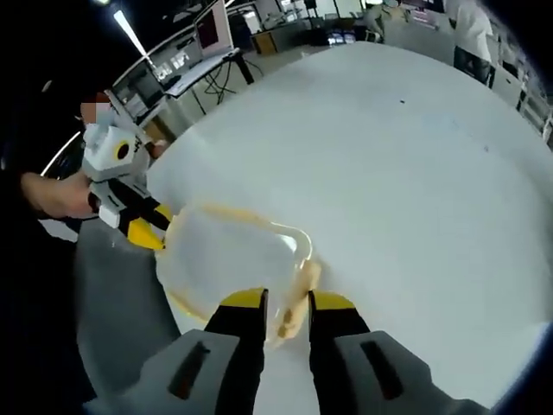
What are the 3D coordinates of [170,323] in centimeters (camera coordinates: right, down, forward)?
(-19.7, 19.8, 22.9)

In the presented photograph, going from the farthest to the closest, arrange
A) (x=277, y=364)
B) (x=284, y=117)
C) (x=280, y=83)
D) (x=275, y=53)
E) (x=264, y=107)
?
1. (x=275, y=53)
2. (x=280, y=83)
3. (x=264, y=107)
4. (x=284, y=117)
5. (x=277, y=364)

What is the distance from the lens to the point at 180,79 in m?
0.529

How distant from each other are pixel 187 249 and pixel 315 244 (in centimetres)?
20.3

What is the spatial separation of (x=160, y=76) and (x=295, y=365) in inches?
201.46

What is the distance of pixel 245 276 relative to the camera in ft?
0.712

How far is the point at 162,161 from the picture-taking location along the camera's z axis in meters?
0.475

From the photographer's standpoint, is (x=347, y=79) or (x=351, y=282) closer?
(x=351, y=282)

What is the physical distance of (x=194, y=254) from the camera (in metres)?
0.258

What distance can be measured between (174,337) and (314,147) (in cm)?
40.0

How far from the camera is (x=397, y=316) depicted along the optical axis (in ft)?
0.463

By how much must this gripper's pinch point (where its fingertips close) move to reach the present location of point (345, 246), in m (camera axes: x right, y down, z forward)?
(0.059, -0.014, 0.070)

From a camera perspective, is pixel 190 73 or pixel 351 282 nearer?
pixel 351 282

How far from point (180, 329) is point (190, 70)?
0.912 meters

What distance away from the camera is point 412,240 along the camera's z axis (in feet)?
0.566

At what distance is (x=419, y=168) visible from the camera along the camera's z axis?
8.18 inches

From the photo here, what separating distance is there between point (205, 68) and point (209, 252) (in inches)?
22.72

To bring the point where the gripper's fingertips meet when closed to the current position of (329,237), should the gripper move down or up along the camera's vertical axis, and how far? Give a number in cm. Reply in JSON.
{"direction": "up", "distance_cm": 2.4}

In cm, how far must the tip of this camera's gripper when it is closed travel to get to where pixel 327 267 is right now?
7.7

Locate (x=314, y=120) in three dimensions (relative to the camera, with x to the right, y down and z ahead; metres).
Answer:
(0.061, -0.173, 0.320)

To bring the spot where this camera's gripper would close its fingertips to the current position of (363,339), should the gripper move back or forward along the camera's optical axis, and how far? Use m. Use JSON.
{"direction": "back", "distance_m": 0.077}

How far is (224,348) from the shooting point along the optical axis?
0.157 ft

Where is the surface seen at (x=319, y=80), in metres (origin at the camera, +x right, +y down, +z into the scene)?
(0.099, -0.360, 0.410)

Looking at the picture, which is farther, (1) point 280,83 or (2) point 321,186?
(1) point 280,83

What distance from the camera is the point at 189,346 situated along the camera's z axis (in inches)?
1.76

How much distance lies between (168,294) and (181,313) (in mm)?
47

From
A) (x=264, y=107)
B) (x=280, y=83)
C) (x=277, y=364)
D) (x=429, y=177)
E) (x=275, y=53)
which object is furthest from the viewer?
(x=275, y=53)
